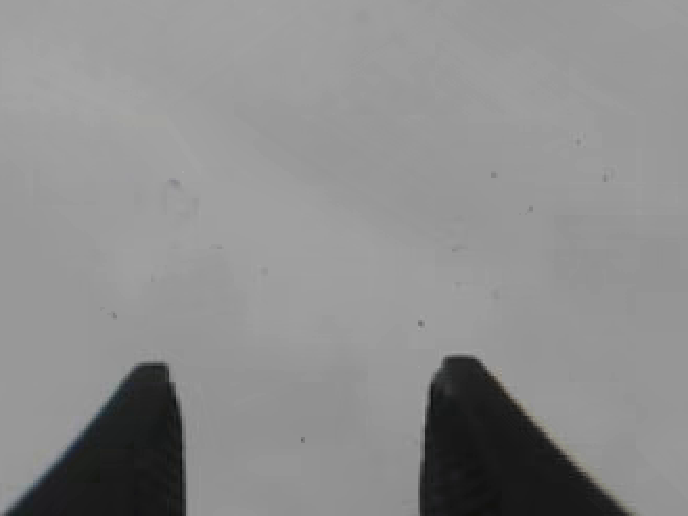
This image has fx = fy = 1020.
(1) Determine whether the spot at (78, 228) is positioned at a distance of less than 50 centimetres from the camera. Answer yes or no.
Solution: yes
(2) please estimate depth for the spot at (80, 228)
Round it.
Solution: 29 centimetres
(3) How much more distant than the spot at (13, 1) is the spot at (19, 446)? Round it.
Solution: 5 centimetres
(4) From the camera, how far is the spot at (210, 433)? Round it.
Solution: 31 centimetres
